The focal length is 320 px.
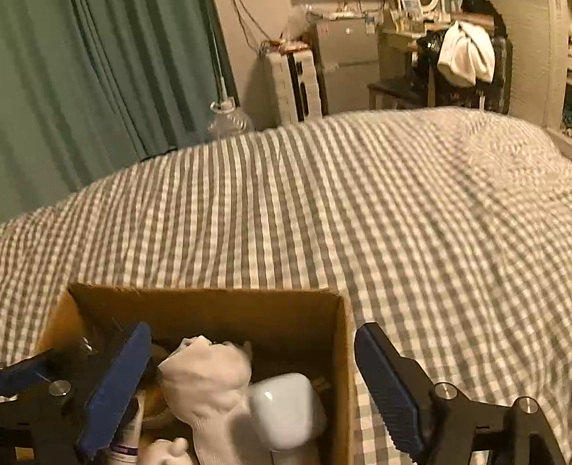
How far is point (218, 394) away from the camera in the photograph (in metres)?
0.193

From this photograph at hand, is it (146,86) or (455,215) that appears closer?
(455,215)

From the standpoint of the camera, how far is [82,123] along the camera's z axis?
149.2 cm

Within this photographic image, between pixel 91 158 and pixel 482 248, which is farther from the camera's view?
pixel 91 158

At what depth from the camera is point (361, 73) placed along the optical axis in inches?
73.20

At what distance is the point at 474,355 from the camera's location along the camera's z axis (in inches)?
9.75

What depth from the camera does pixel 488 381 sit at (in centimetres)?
22.5

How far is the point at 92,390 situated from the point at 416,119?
670 millimetres

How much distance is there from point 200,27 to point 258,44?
430 millimetres

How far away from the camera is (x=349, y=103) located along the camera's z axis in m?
1.945

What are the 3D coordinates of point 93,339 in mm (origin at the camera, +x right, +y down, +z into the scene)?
(-168, 95, 234)

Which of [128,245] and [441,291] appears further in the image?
[128,245]

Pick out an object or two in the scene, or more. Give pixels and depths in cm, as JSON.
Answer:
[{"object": "grey-and-white checked bedcover", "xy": [435, 227], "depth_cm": 36.9}, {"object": "pale blue earbud case", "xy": [285, 409], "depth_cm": 17.7}, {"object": "small fridge", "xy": [342, 56], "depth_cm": 176.0}]

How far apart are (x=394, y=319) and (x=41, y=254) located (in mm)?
534

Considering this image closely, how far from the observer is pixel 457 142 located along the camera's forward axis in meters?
0.522

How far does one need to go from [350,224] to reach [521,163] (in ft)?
1.357

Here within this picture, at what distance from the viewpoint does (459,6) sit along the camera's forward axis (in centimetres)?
182.6

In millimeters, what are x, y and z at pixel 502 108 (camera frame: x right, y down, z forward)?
(1828, -1021, 2075)
